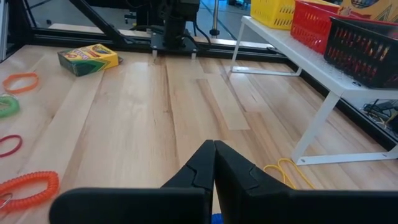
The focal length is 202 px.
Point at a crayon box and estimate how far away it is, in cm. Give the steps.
Position in the image: (89, 59)
Opposite edges: (62, 65), (117, 54)
Apparent size = √((117 − 62)² + (65 − 54)²) = 56 px
Real size ≈ 11.4 cm
Depth = focal length × real size ÷ apparent size = 202 × 11.4 ÷ 56 = 41.1 cm
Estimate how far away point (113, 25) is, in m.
0.51
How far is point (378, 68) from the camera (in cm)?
21.1
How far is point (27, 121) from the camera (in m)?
0.29
